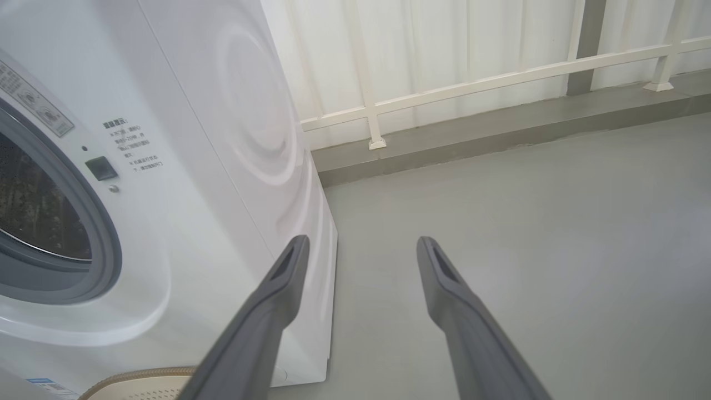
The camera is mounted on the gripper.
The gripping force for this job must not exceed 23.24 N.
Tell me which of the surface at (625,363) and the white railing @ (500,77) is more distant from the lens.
white railing @ (500,77)
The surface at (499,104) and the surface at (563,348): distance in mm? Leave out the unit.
1057
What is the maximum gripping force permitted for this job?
23.24 N
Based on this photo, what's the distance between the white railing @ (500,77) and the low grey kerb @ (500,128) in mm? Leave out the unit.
194
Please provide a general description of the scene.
A white front-loading washing machine stands on the left of a smooth grey floor, with part of a beige rimmed object at the lower left. A white railing runs along a low grey kerb in front of a pale, ribbed wall or panel. Two grey gripper fingers extend into the view from the bottom.
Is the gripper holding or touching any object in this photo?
The gripper is open and does not appear to be holding or touching anything.
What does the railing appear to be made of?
Painted metal
